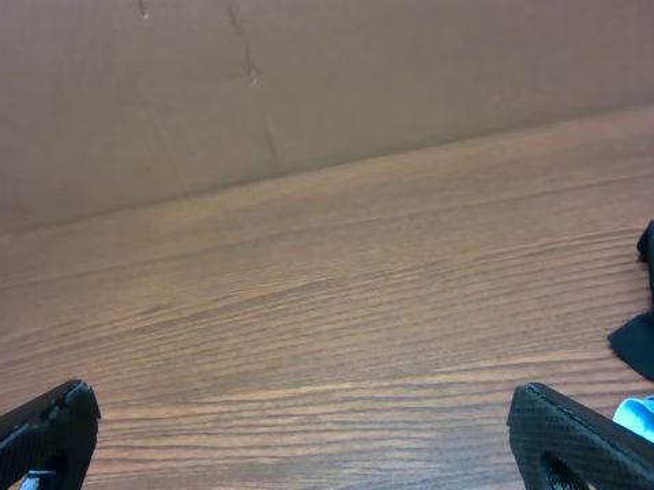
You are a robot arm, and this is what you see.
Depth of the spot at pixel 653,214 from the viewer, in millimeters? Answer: 397 millimeters
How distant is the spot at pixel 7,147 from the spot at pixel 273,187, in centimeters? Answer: 38.5 centimeters
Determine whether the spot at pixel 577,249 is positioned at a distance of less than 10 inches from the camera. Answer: No
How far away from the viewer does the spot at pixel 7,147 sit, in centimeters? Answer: 60.0 centimeters
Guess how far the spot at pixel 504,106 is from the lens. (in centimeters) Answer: 59.7 centimeters
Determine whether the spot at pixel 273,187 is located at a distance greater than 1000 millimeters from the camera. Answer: No
